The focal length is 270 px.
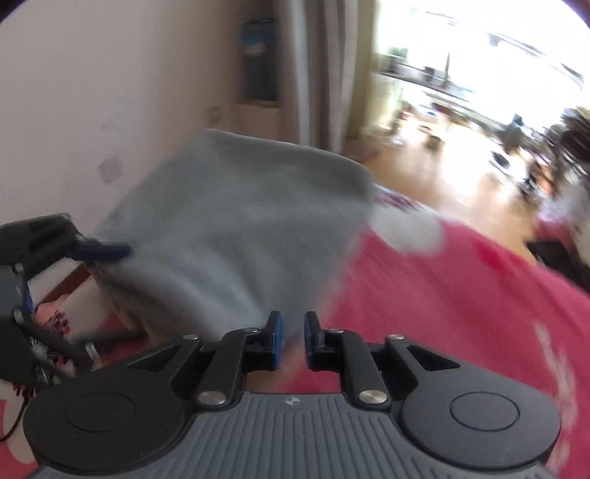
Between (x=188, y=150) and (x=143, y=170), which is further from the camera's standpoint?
(x=143, y=170)

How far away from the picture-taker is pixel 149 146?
2.892ft

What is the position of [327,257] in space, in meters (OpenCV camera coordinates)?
(0.022, 0.003, 0.174)

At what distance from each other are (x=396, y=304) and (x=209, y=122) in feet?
3.651

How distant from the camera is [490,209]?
1117mm

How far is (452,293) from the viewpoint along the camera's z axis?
0.784ft

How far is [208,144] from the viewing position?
0.939ft

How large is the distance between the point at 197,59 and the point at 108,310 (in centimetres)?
102.6

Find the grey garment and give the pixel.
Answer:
(229, 228)

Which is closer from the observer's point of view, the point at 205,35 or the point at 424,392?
the point at 424,392

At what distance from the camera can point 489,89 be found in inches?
60.46

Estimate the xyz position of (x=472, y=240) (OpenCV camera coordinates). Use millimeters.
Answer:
(215, -15, 280)

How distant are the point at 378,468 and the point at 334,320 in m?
0.192

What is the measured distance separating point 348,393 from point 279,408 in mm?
19

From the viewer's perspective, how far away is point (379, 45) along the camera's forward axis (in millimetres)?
1135

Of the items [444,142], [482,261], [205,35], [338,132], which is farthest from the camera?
[444,142]

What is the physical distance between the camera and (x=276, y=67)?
3.006 feet

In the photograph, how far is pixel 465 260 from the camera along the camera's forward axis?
0.262 meters
